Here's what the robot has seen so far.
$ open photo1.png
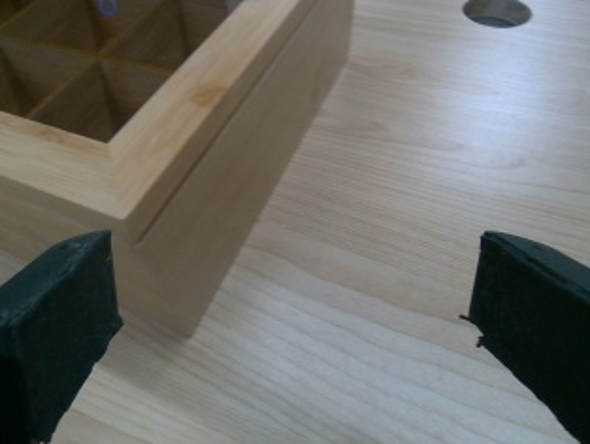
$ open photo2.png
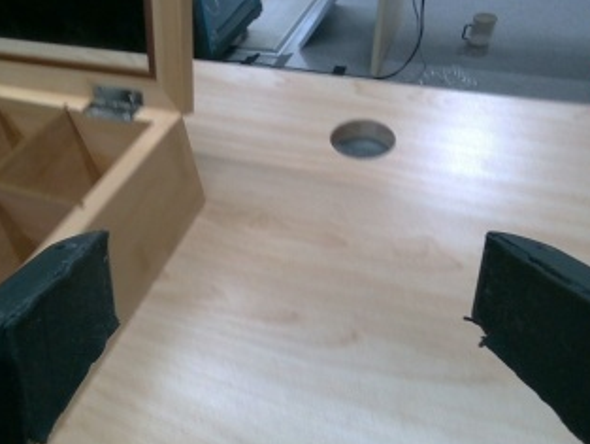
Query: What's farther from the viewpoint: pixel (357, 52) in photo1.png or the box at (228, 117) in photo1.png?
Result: It would be pixel (357, 52) in photo1.png.
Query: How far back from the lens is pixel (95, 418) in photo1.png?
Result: Roughly 16.1 centimetres from the viewpoint.
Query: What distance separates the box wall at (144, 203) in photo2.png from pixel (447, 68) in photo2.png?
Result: roughly 169.9 centimetres
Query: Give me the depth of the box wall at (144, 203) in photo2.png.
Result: I'd estimate 22.0 centimetres.
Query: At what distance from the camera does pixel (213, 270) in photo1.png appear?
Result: Looks like 18.5 centimetres.
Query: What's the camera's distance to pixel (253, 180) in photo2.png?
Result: Approximately 30.2 centimetres.
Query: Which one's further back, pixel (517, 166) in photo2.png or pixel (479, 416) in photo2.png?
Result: It's pixel (517, 166) in photo2.png.
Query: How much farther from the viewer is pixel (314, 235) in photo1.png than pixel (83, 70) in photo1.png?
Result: by 3.6 centimetres
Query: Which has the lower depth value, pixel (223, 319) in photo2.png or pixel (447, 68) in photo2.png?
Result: That would be pixel (223, 319) in photo2.png.
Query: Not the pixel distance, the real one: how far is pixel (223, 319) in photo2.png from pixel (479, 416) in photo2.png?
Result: Approximately 13.3 centimetres.
